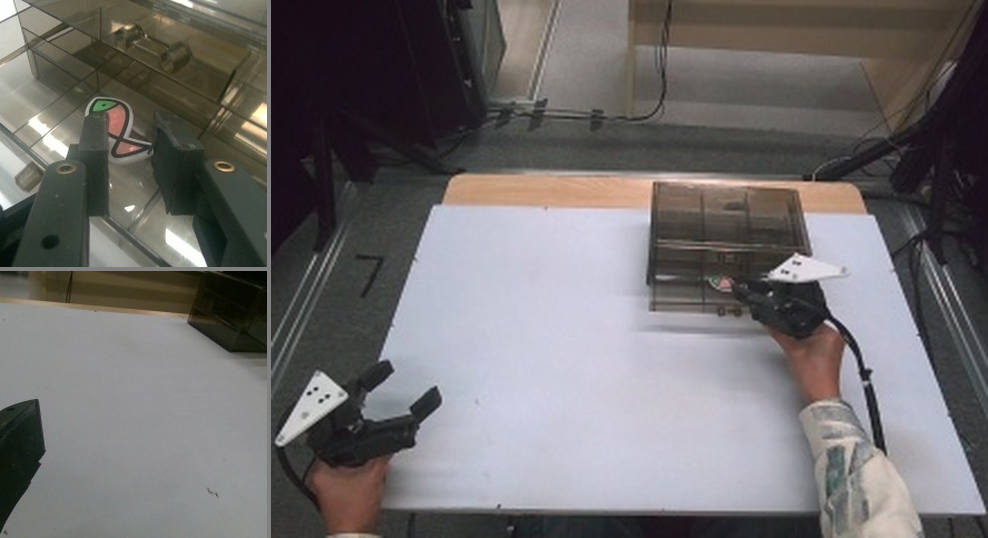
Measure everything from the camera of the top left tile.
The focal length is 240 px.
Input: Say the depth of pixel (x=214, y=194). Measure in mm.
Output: 68 millimetres
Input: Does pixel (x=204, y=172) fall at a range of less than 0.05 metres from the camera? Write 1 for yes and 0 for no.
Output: 0
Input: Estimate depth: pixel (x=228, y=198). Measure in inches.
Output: 2.5 inches
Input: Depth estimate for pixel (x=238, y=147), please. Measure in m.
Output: 0.190 metres
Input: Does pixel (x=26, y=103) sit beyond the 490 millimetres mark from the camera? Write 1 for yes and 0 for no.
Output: 0
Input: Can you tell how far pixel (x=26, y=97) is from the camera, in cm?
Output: 20.2 centimetres
